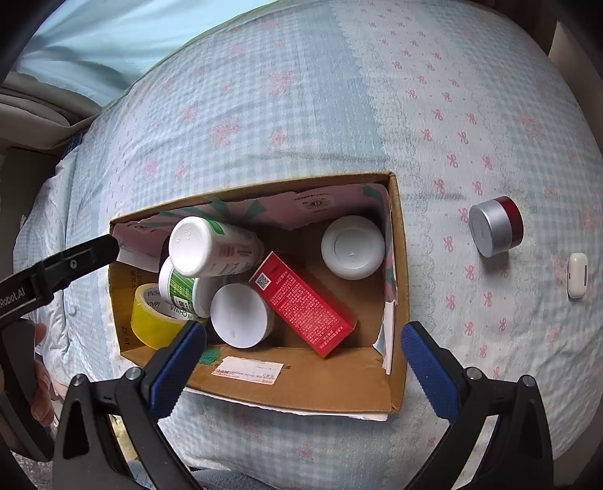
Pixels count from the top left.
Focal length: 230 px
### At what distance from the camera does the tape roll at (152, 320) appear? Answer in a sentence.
The tape roll at (152, 320) sits about 7.7 inches away.

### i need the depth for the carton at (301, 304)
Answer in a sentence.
It's roughly 8.1 inches from the lens.

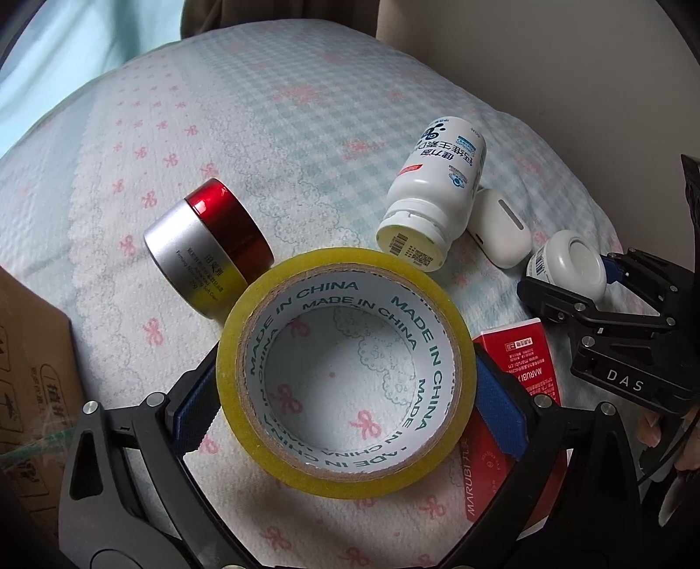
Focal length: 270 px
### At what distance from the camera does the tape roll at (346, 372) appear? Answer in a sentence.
The tape roll at (346, 372) sits about 4.8 inches away.

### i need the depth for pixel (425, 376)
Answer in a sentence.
It's roughly 4.3 inches from the lens.

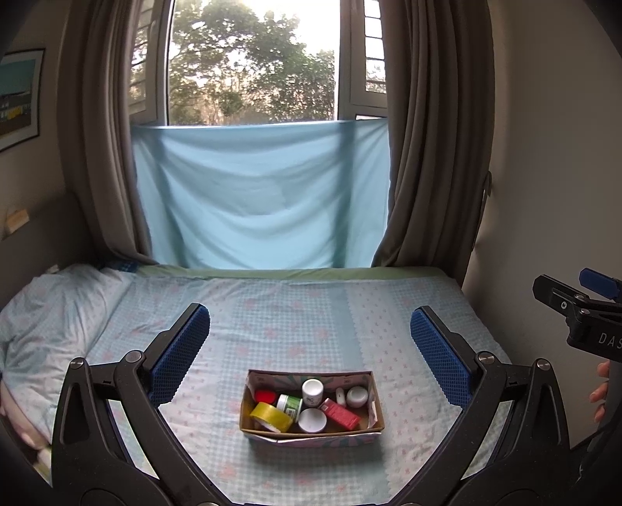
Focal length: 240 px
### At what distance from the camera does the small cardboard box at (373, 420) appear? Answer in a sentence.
The small cardboard box at (373, 420) sits about 17.0 inches away.

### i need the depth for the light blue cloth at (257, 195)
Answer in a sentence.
It's roughly 43.0 inches from the lens.

